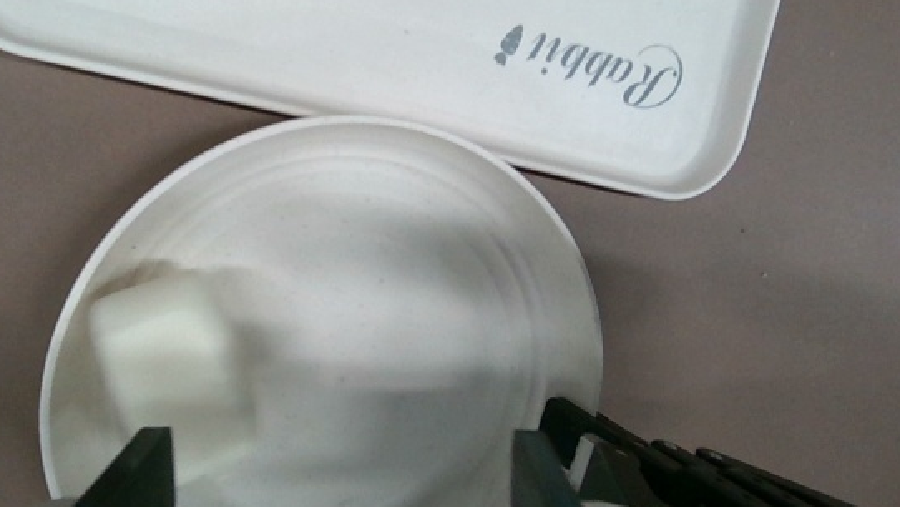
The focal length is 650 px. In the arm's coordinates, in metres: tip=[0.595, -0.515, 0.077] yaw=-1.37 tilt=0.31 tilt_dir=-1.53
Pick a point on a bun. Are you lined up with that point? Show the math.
Bun: at (170, 373)
Going straight down, the gripper lands at: (290, 370)
Offset right in the picture ≈ -0.042 m
Offset up in the picture ≈ 0.009 m
Picture right, in the arm's axes = (cos(yaw), sin(yaw)) = (cos(-1.37), sin(-1.37)) = (0.199, -0.980)
Picture up, in the arm's axes = (-sin(yaw), cos(yaw)) = (0.980, 0.199)
Move = offset right × picture right + offset up × picture up = -0.042 × (0.199, -0.980) + 0.009 × (0.980, 0.199) = (0.000, 0.043) m
New position = tip + move = (0.595, -0.515) + (0.000, 0.043) = (0.595, -0.472) m
Distance to move = √(0.000² + 0.043²) = 0.043 m
Lined up (within 0.02 m)? 0.043 ≥ 0.02, so no
